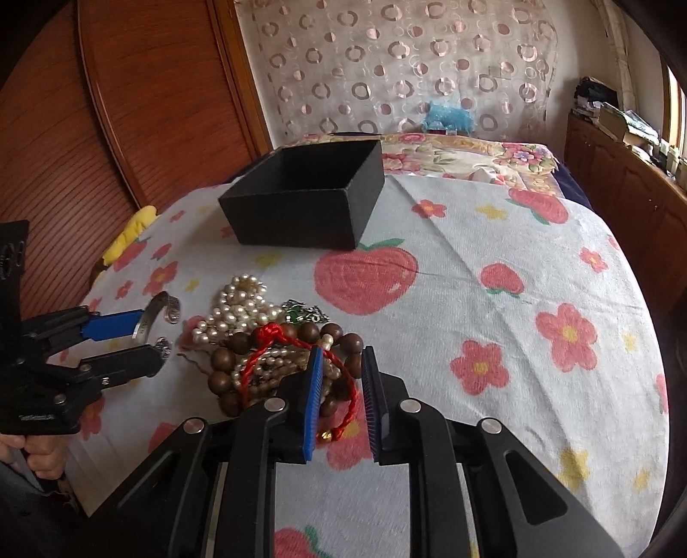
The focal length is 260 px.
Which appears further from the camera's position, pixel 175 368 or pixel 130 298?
pixel 130 298

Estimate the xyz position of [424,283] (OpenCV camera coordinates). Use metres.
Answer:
(0.058, -0.004, 0.181)

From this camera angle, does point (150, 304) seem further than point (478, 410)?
Yes

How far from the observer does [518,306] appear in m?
0.151

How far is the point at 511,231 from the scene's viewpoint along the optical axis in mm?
202

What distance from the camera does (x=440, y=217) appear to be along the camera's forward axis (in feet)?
0.755

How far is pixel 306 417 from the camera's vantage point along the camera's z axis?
7.2 cm

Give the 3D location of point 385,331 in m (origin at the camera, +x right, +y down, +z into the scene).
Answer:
(0.026, 0.026, 0.161)

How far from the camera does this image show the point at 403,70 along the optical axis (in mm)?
1366

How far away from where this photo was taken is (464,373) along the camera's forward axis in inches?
5.17

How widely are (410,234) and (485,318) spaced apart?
0.330ft

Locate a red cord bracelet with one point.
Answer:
[353, 398]

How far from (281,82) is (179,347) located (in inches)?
90.83

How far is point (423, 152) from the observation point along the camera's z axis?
1.034 metres

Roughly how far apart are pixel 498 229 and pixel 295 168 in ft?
0.782

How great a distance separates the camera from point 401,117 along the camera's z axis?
5.456 feet

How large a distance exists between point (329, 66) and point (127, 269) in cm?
204.7

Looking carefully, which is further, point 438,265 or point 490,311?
point 438,265
